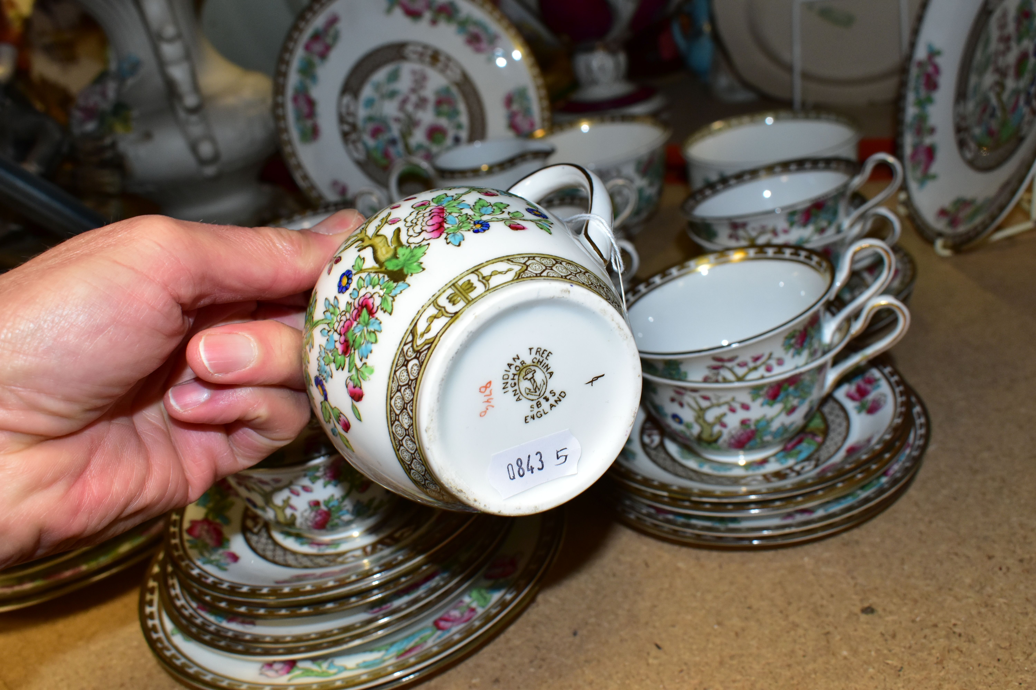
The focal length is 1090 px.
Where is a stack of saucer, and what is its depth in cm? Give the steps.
Pixel: (785, 479)
Opposite edges: (620, 513), (925, 435)
Span in the image = √((925 - 620)² + (513 - 435)²) = 315 px
True span ≈ 11.7 cm
Distance = focal length · true span / span in the image = 1090 · 11.7 / 315 = 40.5 cm
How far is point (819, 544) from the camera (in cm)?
40.0
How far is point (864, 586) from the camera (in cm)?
37.9
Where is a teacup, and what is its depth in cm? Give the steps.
Pixel: (474, 348)
Opposite edges: (440, 506), (521, 180)
Span in the image = √((521 - 440)² + (506 - 180)²) = 336 px
True span ≈ 9.5 cm
Distance = focal length · true span / span in the image = 1090 · 9.5 / 336 = 30.8 cm
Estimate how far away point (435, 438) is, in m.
0.30
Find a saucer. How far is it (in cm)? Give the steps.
Pixel: (324, 623)
Opposite edges: (181, 629), (501, 539)
Span in the image = √((501 - 181)² + (629 - 539)²) = 332 px
True span ≈ 11.7 cm
Distance = focal length · true span / span in the image = 1090 · 11.7 / 332 = 38.4 cm
